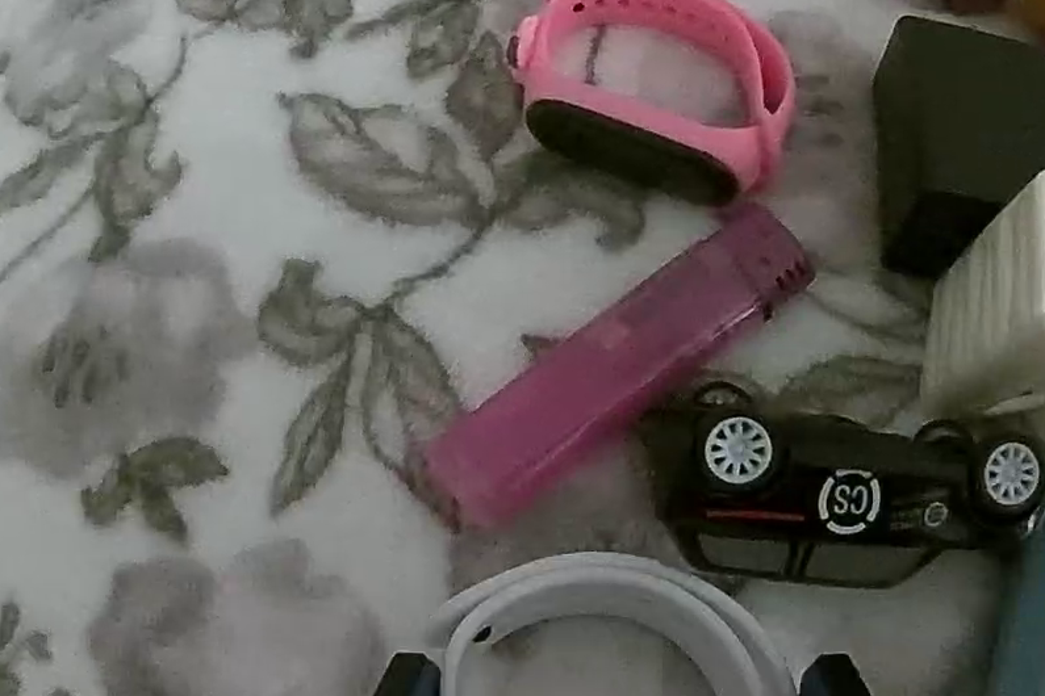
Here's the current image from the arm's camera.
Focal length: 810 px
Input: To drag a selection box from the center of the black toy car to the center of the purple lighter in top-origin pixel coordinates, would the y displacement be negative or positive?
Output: Negative
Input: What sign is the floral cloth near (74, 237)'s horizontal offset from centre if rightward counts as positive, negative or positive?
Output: Negative
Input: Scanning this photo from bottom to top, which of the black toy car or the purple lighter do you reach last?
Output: The purple lighter
